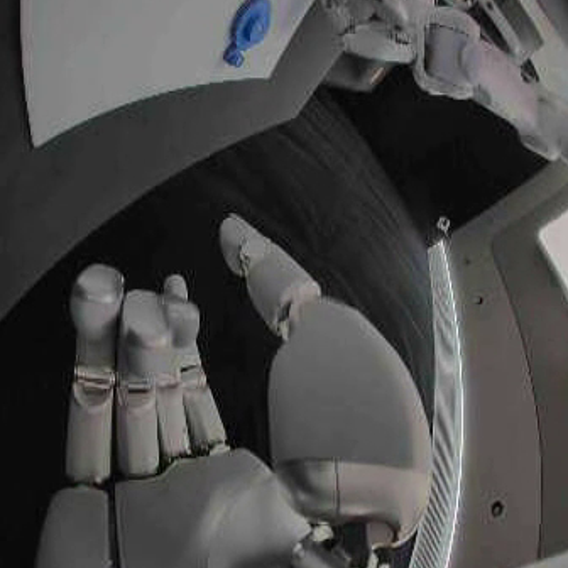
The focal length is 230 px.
* **distance camera to pixel x=325, y=235:** 122.5 centimetres
* **nearer item, pixel x=198, y=147 vs pixel x=78, y=122:** pixel x=78, y=122
* **depth of pixel x=273, y=68:** 37.8 centimetres
* **camera range to pixel x=103, y=109:** 14.3 centimetres
* **pixel x=393, y=303 camera distance:** 150.7 centimetres
* **sensor-to-pixel x=208, y=112 distance:** 32.2 centimetres
* **estimated 3D distance, pixel x=273, y=68 to pixel x=78, y=122:** 36.8 centimetres
